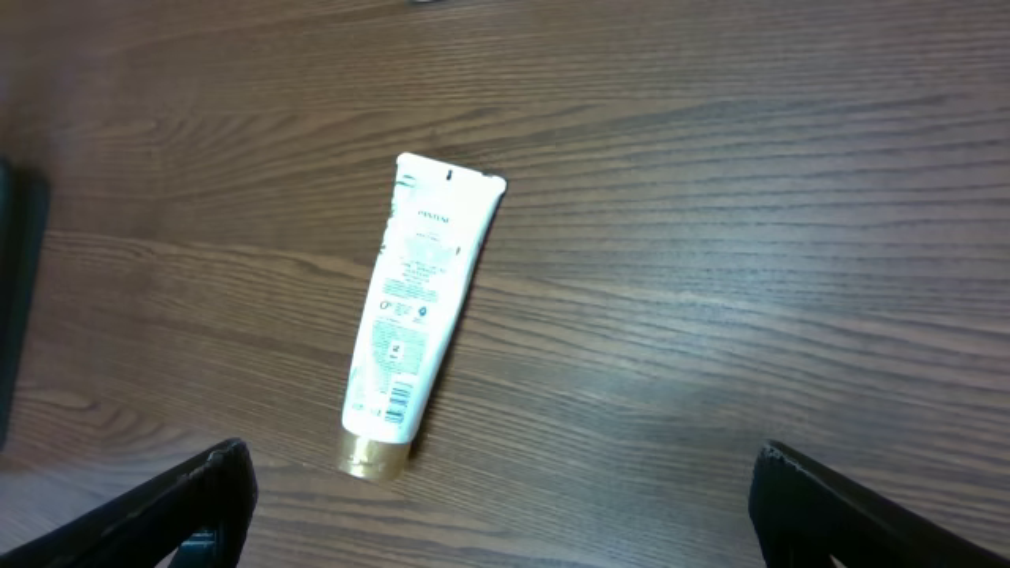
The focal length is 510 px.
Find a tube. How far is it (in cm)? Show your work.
Position in the image: (447, 198)
Endpoints: (370, 478), (453, 165)
Apparent span = sqrt((453 - 370)**2 + (478 - 165)**2) = 324 px
Actual span ~ 21.3 cm
Depth = focal length * actual span / apparent span = 510 * 21.3 / 324 = 33.5 cm
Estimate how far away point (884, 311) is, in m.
0.267
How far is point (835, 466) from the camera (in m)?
0.267
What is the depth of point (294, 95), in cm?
44.5
